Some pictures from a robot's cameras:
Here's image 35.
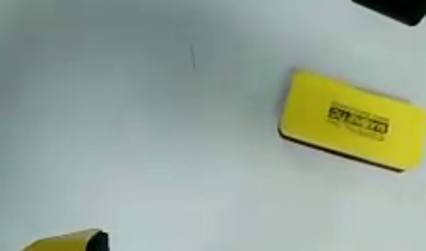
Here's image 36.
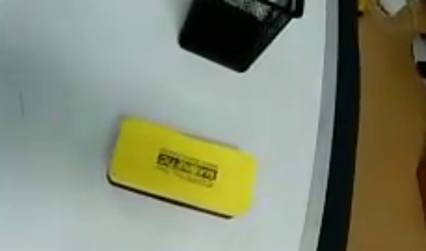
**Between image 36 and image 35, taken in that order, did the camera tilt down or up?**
down

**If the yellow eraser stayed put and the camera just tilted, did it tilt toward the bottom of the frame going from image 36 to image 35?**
yes

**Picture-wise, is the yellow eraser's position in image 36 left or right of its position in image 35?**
left

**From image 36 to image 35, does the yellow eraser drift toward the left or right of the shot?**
right

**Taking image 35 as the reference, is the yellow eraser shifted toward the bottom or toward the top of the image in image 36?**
toward the bottom

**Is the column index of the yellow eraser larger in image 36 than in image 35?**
no

